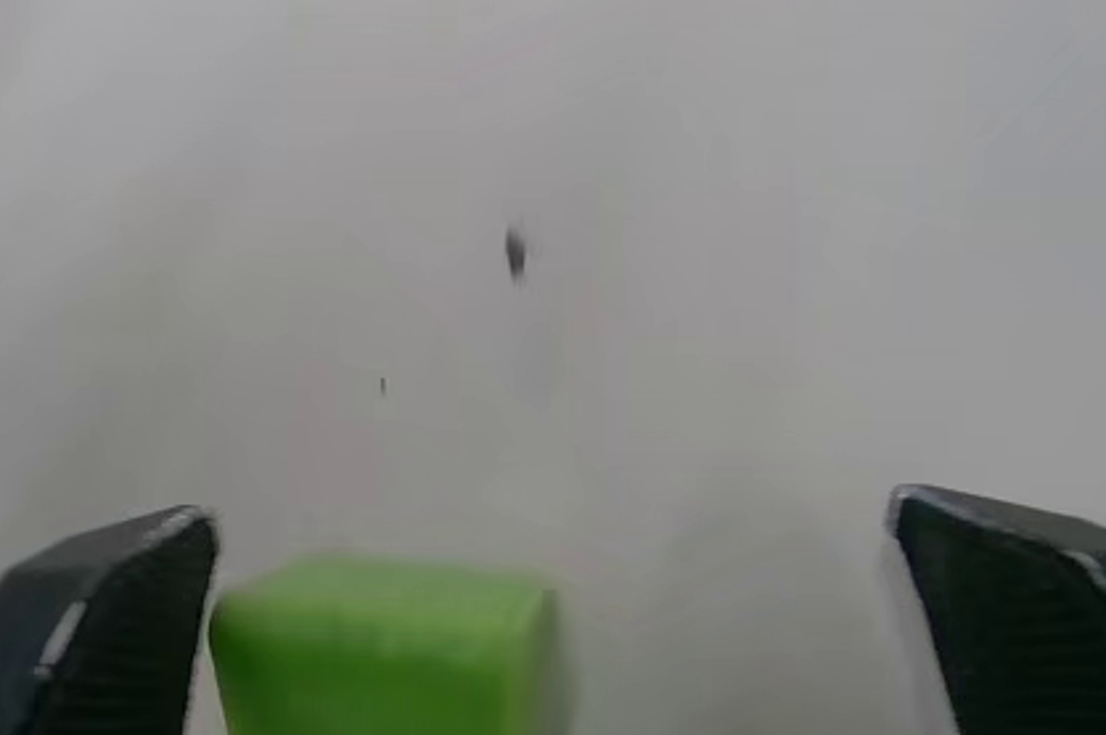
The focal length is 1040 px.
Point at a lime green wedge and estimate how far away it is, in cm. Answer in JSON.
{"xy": [390, 712], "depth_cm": 9.3}
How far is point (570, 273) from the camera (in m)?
0.13
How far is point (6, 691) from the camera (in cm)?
6.4
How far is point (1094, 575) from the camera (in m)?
0.07
